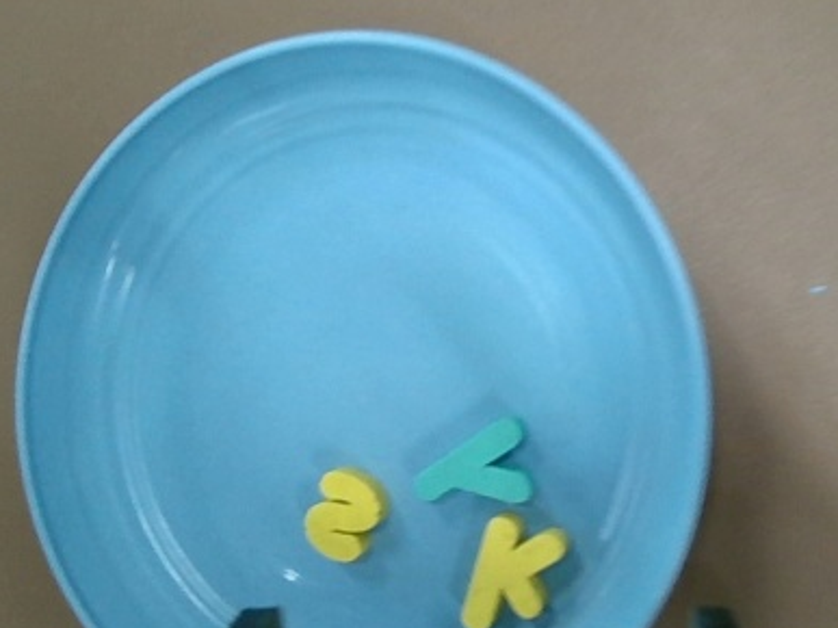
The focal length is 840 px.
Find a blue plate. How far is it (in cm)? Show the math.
Pixel: (230, 224)
Opposite edges: (56, 228), (675, 581)
Size in pixels = √((675 − 56)² + (581 − 228)²) = 713 px
Actual size ≈ 19.6 cm
Depth = focal length × actual size ÷ size in pixels = 840 × 19.6 ÷ 713 = 23.1 cm
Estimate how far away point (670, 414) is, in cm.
21.0
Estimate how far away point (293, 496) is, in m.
0.243
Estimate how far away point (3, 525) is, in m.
0.274
